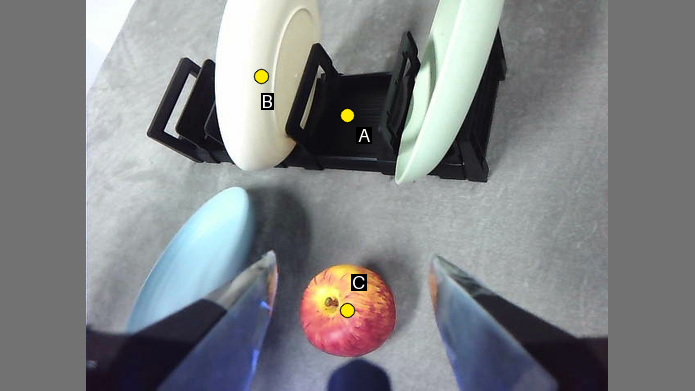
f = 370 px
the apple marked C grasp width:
7.5cm
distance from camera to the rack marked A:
42.1cm
